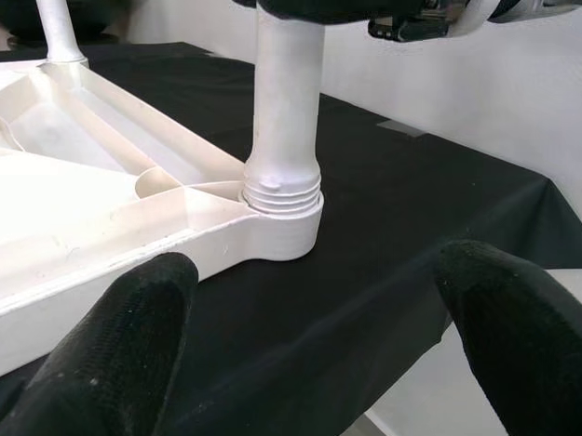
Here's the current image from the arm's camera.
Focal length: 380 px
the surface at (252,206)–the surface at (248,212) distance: 5 mm
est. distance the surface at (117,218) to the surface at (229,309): 81 mm
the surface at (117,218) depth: 214 mm
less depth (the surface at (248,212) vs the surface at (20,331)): the surface at (20,331)
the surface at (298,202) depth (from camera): 240 mm
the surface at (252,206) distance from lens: 244 mm
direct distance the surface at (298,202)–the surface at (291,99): 62 mm
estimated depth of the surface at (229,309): 219 mm
